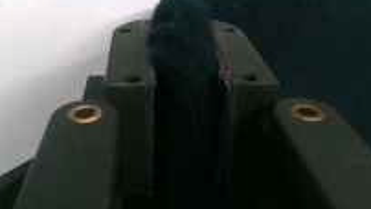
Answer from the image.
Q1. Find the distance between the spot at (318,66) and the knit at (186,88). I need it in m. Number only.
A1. 0.062

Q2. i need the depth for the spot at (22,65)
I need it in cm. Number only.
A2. 11.7

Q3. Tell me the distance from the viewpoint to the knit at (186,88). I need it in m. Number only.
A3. 0.088

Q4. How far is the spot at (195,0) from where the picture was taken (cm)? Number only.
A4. 11.2

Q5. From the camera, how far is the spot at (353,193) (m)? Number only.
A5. 0.060

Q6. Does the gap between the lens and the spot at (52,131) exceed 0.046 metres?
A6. Yes.

